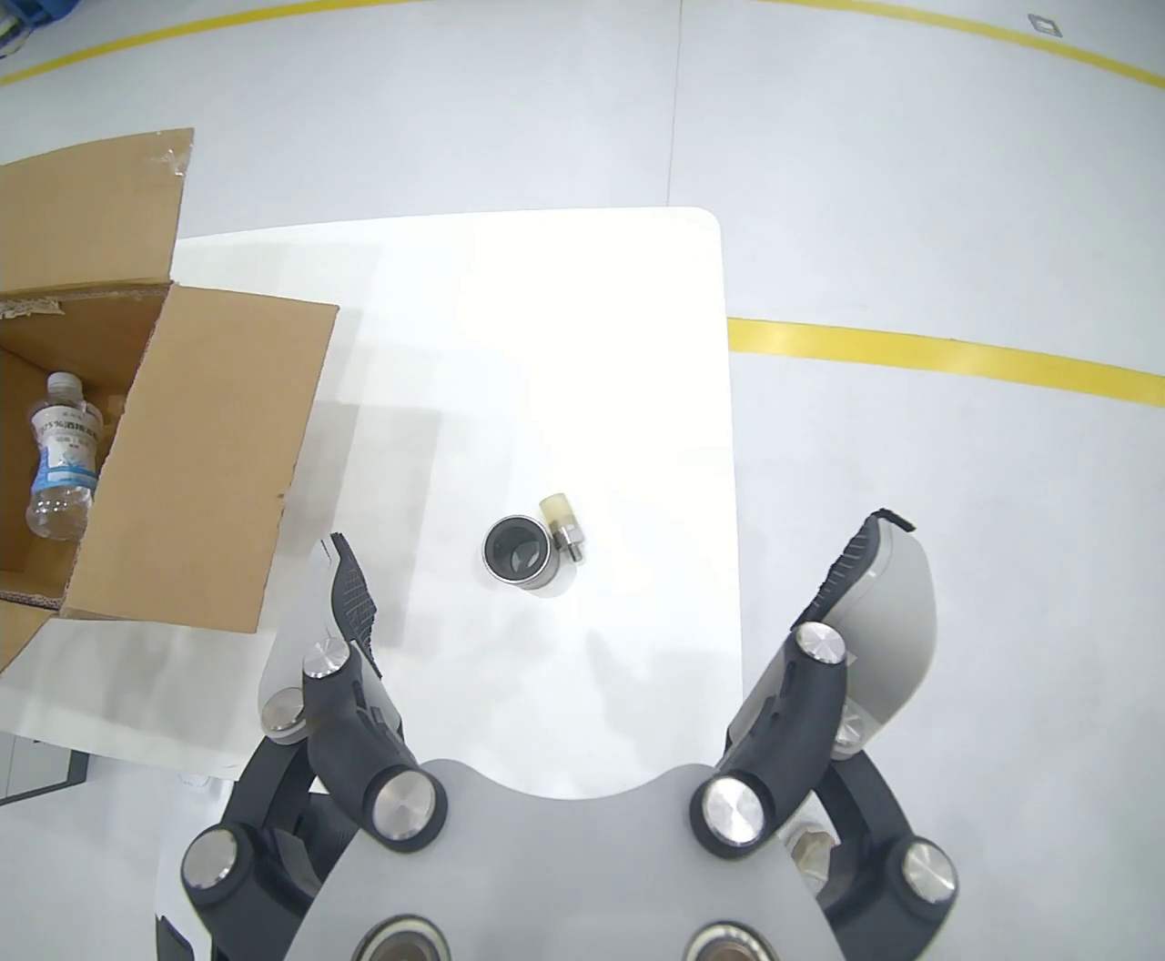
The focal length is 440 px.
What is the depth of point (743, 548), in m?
0.988
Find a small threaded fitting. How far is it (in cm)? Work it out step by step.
Location: (562, 524)
Opposite edges: (550, 496), (580, 561)
Size in the image = √((580 − 550)² + (561 − 496)²) = 72 px
Real size ≈ 6.1 cm
Depth = focal length × real size ÷ size in the image = 440 × 6.1 ÷ 72 = 37.3 cm
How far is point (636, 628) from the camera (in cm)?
36.9
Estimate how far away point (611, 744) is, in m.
0.348
